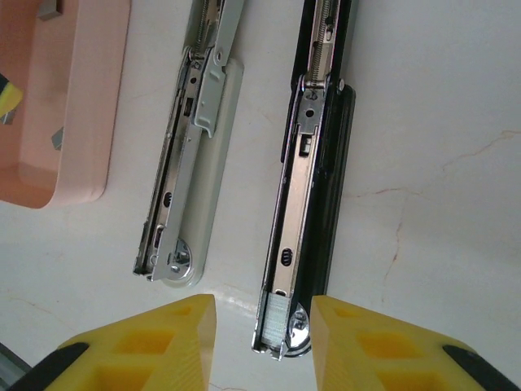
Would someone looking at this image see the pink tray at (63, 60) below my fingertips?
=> no
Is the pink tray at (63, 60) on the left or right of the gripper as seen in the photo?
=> left
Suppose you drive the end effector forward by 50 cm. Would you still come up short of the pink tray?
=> no
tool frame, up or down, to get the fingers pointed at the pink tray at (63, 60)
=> up
